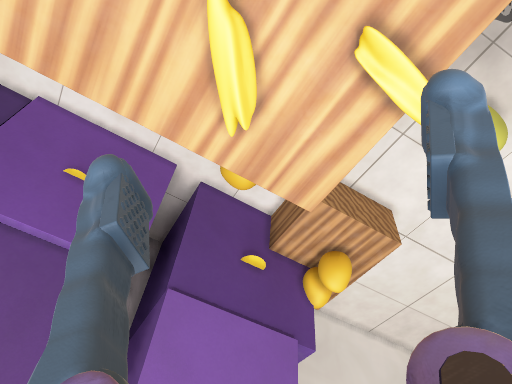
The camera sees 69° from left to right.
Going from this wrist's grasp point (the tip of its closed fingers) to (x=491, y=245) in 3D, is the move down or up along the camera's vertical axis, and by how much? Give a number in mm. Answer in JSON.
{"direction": "down", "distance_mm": 25}

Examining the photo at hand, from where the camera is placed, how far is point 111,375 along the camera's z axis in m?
0.08

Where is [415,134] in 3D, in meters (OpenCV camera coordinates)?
(0.642, -0.231, 1.508)

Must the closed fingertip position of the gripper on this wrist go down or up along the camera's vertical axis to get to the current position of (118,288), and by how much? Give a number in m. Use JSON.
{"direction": "down", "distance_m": 0.042}

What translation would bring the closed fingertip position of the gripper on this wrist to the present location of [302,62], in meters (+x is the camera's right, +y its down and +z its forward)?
(0.059, -0.163, 0.382)

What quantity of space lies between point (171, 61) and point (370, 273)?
5.934ft

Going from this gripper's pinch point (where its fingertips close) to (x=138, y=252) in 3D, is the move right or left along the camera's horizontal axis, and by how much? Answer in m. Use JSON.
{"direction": "left", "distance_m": 0.041}

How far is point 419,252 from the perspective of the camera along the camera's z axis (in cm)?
192.2

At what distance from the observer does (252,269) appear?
5.045 ft

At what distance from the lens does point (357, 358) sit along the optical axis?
86.64 inches

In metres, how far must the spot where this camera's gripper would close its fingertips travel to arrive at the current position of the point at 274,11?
0.41

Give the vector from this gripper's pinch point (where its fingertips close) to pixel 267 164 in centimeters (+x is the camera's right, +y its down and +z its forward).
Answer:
(1.4, -3.1, 49.3)

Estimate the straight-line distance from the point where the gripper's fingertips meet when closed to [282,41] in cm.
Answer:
41.3

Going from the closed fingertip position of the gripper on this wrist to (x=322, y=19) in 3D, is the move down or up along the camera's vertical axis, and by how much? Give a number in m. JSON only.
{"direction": "up", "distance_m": 0.206}

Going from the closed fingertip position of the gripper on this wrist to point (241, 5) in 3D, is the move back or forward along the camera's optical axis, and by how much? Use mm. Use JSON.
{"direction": "forward", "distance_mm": 343}

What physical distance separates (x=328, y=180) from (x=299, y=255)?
109.2 cm

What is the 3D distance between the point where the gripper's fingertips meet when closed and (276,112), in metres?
0.45

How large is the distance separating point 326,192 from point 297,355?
35.27 inches

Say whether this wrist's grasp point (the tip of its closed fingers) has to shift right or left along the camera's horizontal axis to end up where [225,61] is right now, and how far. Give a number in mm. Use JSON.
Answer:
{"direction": "left", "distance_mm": 45}

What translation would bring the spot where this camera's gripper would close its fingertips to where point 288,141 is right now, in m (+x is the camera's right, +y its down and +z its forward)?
(0.047, -0.065, 0.462)
